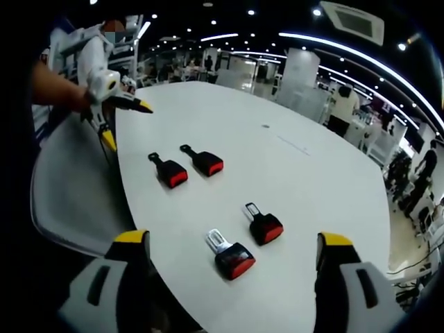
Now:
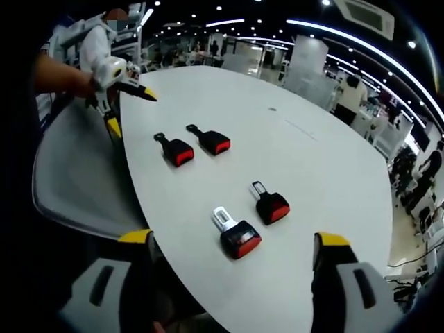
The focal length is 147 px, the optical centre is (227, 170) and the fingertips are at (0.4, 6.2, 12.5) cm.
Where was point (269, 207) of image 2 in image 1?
[263, 228]
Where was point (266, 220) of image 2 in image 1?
[260, 241]
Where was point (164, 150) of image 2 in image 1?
[158, 171]
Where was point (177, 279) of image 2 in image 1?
[172, 296]
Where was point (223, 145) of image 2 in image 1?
[216, 166]
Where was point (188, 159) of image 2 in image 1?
[182, 181]
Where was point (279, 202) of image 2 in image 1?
[272, 223]
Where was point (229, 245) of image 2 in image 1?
[223, 267]
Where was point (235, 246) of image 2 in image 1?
[229, 267]
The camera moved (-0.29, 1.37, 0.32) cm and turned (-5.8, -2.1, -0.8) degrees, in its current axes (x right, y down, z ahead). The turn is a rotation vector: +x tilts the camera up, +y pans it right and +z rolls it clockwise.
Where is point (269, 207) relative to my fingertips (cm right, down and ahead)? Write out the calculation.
Same point in image 1: (263, 228)
Lens distortion: small
Without the rotation = (263, 228) rotated by (5.8, 2.1, 0.8) degrees = (267, 212)
Disparity in y = 212 - 207 = 5 px, too small to triangulate
Depth ≈ 23.3 cm
Right of the camera ≈ 7.1 cm
Down from the camera ≈ 6.2 cm
From the fingertips = (right, down, depth) - fingertips = (7.1, 6.2, 23.3) - (0.4, 6.2, 12.5) = (6.7, 0.0, 10.8) cm
Between the fingers? no
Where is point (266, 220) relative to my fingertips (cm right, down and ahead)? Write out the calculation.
Same point in image 1: (260, 241)
Lens distortion: small
Without the rotation = (260, 241) rotated by (5.8, 2.1, 0.8) degrees = (263, 224)
Disparity in y = 224 - 220 = 4 px, too small to triangulate
Depth ≈ 23.2 cm
Right of the camera ≈ 6.7 cm
Down from the camera ≈ 8.5 cm
From the fingertips = (right, down, depth) - fingertips = (6.7, 8.5, 23.2) - (0.4, 6.2, 12.5) = (6.3, 2.3, 10.7) cm
Between the fingers? no
